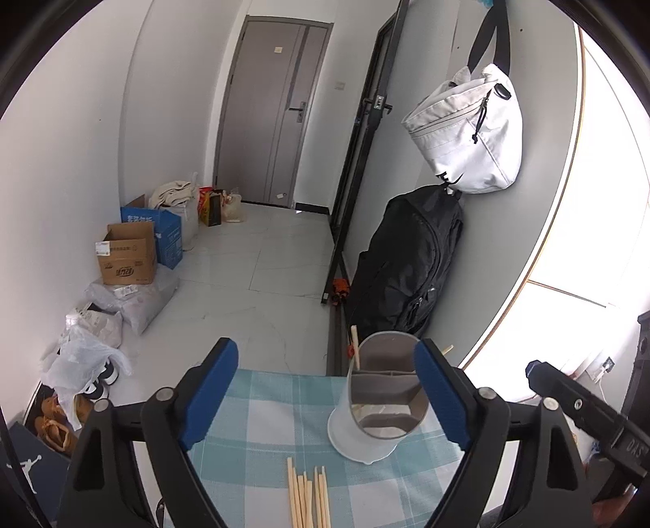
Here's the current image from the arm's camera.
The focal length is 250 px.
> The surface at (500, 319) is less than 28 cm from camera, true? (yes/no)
no
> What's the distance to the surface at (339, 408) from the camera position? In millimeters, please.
around 292 mm
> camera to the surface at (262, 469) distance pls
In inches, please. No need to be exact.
around 10 in
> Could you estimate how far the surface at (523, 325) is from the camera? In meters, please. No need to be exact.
around 0.42 m
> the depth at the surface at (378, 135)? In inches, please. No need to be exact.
around 46 in
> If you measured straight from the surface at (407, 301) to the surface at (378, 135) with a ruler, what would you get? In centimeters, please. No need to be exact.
around 105 cm
